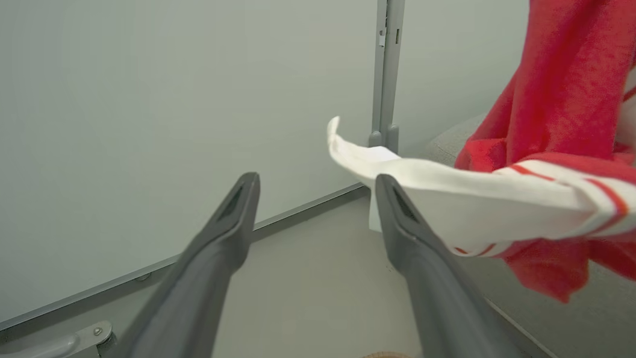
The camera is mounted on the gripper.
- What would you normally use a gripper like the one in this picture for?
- It is normally used for grasping and holding objects.
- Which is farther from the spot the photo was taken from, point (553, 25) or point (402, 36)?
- Point (402, 36).
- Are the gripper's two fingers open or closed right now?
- The gripper is open, with a clear gap between its two fingers.
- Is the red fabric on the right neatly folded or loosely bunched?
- The red fabric is loosely bunched and hanging.
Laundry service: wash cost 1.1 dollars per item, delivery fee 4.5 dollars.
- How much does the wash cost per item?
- 1.1 dollars
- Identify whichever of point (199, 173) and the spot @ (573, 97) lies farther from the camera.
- Point (199, 173).
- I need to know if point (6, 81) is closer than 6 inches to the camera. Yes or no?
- No.
